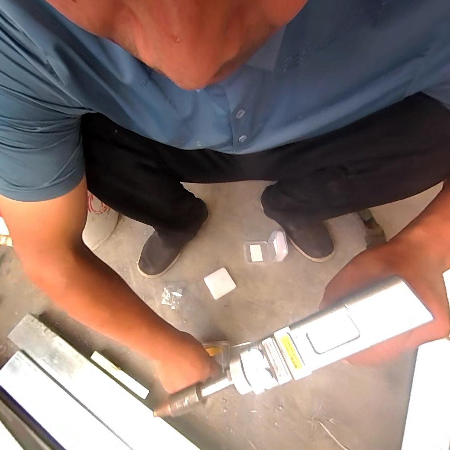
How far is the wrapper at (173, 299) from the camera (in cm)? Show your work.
Edges: (173, 287), (173, 309)
Physical size ≈ 5.6 cm
Size in pixels = 309 − 287 = 22 px
Focal length ≈ 220 px
Distance from the camera = focal length × physical size ÷ size in pixels = 220 × 5.6 ÷ 22 = 56.0 cm
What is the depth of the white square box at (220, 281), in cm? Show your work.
Edges: (208, 289), (231, 276)
Physical size ≈ 6.6 cm
Size in pixels = √((231 − 208)² + (289 − 276)²) = 26 px
Distance from the camera = focal length × physical size ÷ size in pixels = 220 × 6.6 ÷ 26 = 55.8 cm
